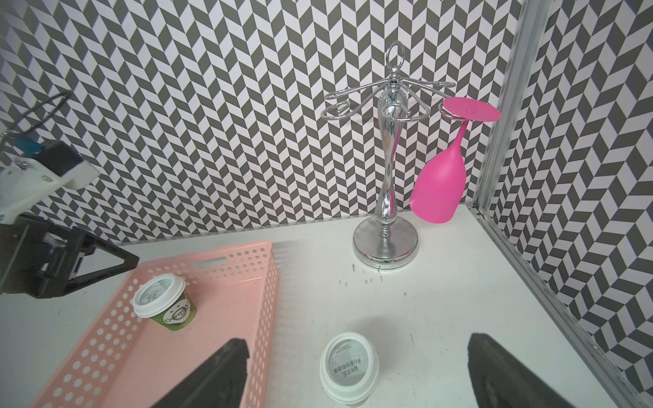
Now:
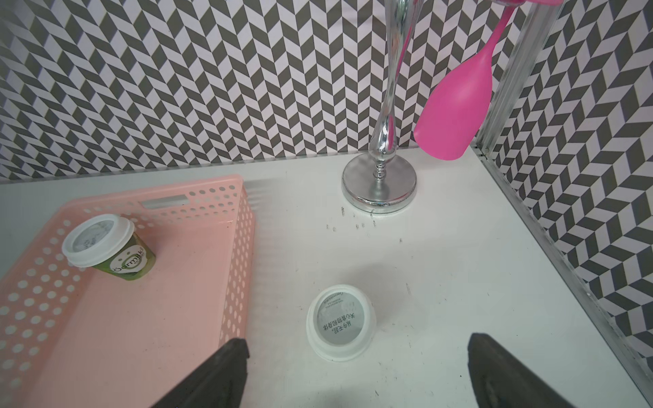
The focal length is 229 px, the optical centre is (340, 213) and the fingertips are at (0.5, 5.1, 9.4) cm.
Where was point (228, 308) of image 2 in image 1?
[255, 354]
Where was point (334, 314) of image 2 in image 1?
[343, 359]
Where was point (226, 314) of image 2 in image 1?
[254, 357]
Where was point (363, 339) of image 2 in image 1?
[368, 380]
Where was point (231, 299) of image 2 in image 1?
[258, 346]
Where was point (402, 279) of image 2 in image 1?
[406, 330]
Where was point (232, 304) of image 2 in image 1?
[258, 350]
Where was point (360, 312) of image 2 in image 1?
[365, 357]
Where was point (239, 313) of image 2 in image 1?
[263, 360]
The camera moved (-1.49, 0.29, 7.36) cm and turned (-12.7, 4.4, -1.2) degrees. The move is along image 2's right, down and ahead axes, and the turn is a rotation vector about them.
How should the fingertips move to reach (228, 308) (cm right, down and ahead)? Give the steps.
In image 1: (255, 354)
Lens distortion: small, but non-square pixels can throw off triangulation
Depth ≈ 24.4 cm
Right of the camera ≈ -12.1 cm
Down from the camera ≈ 9.6 cm
From the fingertips = (right, down, depth) − fingertips = (-12.1, 9.6, 24.4) − (0.5, 5.1, 9.4) = (-12.6, 4.5, 15.0) cm
Between the fingers? no
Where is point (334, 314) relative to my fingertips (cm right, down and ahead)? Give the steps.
In image 1: (343, 359)
Lens distortion: small, but non-square pixels can throw off triangulation
Depth ≈ 24.9 cm
Right of the camera ≈ -0.7 cm
Down from the camera ≈ 10.3 cm
From the fingertips = (right, down, depth) − fingertips = (-0.7, 10.3, 24.9) − (0.5, 5.1, 9.4) = (-1.2, 5.2, 15.5) cm
Between the fingers? no
